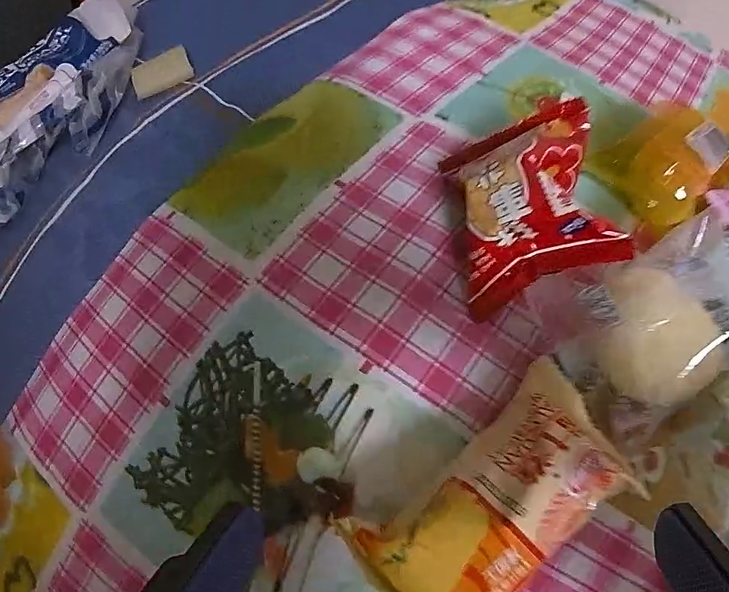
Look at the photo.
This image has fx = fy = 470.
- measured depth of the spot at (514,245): 162 millimeters.
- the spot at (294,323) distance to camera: 181 millimeters.
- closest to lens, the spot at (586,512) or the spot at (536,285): The spot at (586,512).
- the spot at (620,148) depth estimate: 183 millimeters.
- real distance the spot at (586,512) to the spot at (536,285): 90 millimeters.
